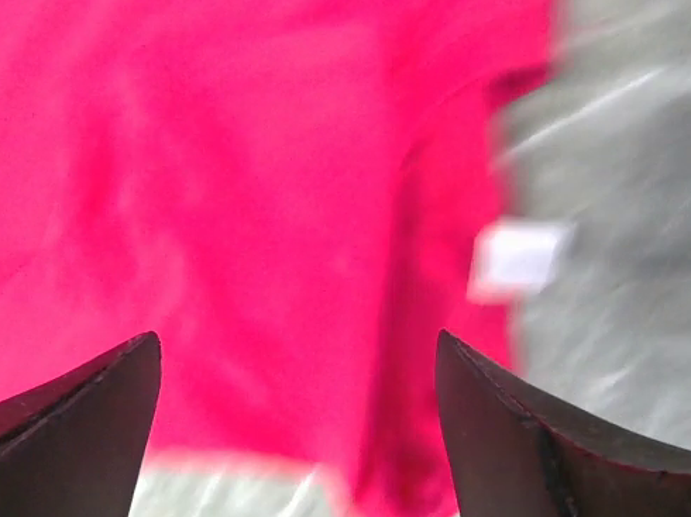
the cloth at (216, 147) offset from gripper (L/R) - 3.8 centimetres to the left
the cloth at (216, 147) forward distance from tips along the approach axis - 11.3 centimetres
